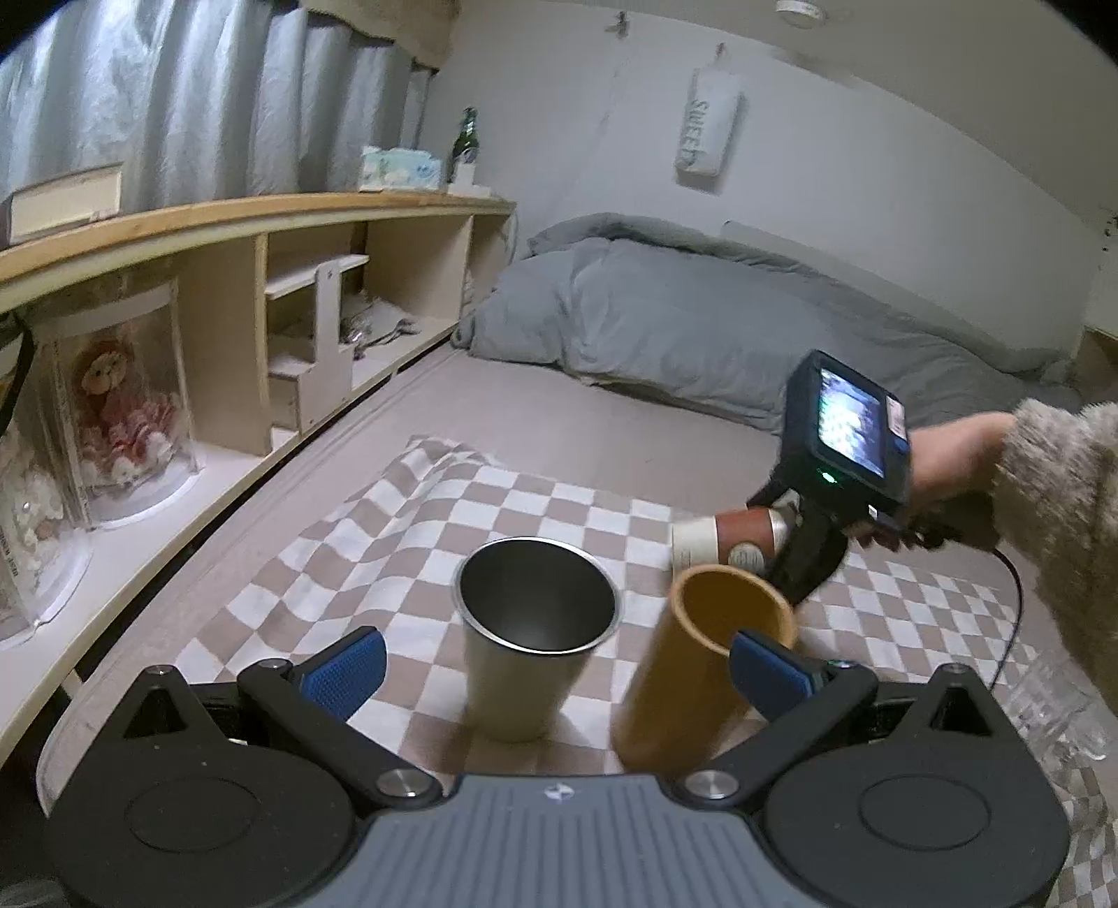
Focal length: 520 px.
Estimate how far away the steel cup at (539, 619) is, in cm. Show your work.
Actual size ≈ 10.7 cm
Edge pixels: (529, 537), (552, 723)
Size in pixels = √((552 - 529)² + (723 - 537)²) = 187 px
Distance from the camera = focal length × actual size / size in pixels = 520 × 10.7 / 187 = 29.8 cm
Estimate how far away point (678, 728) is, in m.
0.25
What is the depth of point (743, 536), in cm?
34.8
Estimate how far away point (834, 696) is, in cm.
8.0
